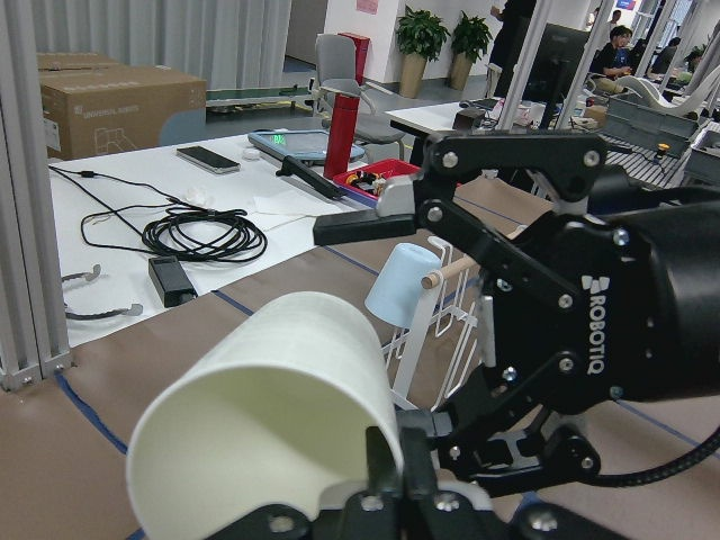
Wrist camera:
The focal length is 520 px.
Compared with the spot at (132, 59), is the spot at (432, 431) farther from the camera? Return a boolean.
False
Compared with the spot at (349, 190), is the spot at (28, 223) farther from the camera? Return a boolean.
False
Compared with the spot at (530, 245), is the spot at (10, 156) farther from the camera? Return a boolean.
True
Please report the distance between the lens and the spot at (510, 163).
Around 7 inches.
Any idea how far the spot at (510, 163) is from the spot at (432, 431)?
The distance is about 5 inches.
